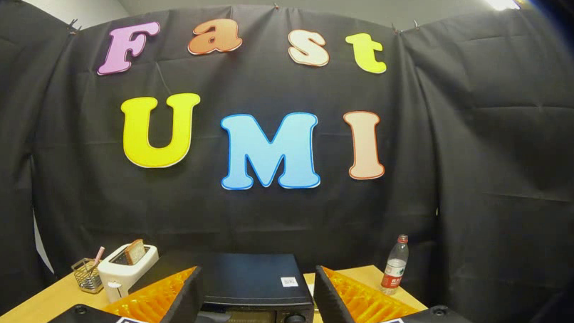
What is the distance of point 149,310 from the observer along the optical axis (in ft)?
0.216

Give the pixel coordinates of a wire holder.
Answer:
(88,274)

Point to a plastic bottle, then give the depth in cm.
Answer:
(394, 264), 53.4 cm

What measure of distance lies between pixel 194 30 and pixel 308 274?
3.971 feet

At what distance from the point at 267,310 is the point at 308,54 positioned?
98.1 centimetres

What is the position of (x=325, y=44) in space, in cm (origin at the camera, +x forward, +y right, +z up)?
(88.4, 18.0, 59.8)

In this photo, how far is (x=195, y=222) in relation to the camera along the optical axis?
0.708 metres

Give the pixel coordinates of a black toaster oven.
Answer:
(251,303)

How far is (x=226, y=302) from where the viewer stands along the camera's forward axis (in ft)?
0.947

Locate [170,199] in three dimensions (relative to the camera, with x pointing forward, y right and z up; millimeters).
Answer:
(695, -392, -145)

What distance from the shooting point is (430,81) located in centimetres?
80.1

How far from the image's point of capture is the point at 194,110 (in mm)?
745

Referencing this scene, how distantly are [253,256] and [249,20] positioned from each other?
103.9 centimetres

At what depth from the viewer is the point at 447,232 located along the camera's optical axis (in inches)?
27.17

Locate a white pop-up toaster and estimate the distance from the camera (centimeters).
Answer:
(127, 268), 36.5 centimeters

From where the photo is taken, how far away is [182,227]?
2.278 ft

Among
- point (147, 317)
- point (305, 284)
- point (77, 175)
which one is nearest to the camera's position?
point (147, 317)

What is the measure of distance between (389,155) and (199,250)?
842mm

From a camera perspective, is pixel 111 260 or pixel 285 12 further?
pixel 285 12

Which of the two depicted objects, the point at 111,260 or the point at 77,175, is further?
the point at 77,175

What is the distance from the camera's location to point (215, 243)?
717 mm
